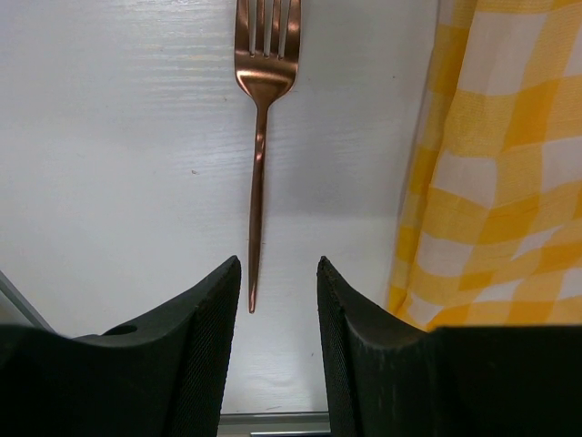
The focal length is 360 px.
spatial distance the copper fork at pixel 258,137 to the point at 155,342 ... 0.12 m
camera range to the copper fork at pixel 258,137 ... 0.17 m
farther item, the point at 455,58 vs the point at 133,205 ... The point at 133,205
